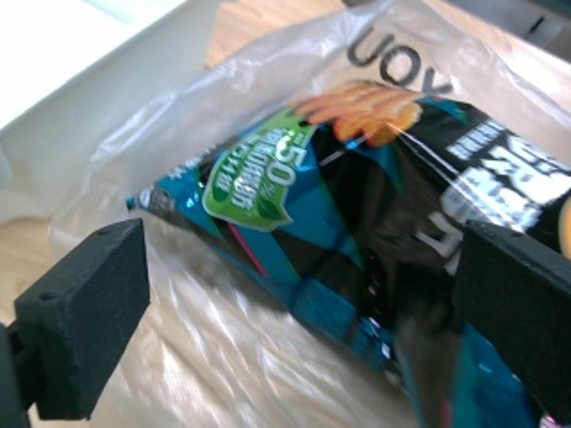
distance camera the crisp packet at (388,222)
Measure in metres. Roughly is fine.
About 0.15 metres from the camera.
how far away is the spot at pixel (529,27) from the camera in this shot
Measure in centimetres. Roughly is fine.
The spot at pixel (529,27) sits about 186 centimetres away.
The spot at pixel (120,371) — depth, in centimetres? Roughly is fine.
It's about 16 centimetres away.
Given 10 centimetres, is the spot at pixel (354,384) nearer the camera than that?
no
